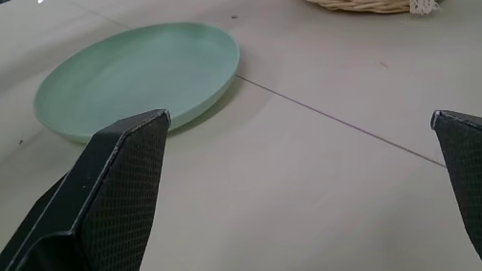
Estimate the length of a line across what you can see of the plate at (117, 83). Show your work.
Actual size ≈ 18.6 cm
Edge pixels: (36, 96), (237, 66)
Apparent size = √((237 - 36)² + (96 - 66)²) = 203 px
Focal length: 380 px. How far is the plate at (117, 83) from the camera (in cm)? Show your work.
Depth = focal length × actual size / apparent size = 380 × 18.6 / 203 = 34.8 cm
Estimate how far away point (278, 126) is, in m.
0.293
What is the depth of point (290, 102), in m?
0.315
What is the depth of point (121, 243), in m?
0.070
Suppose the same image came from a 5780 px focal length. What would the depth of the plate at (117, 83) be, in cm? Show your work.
Depth = focal length × actual size / apparent size = 5780 × 18.6 / 203 = 529.6 cm
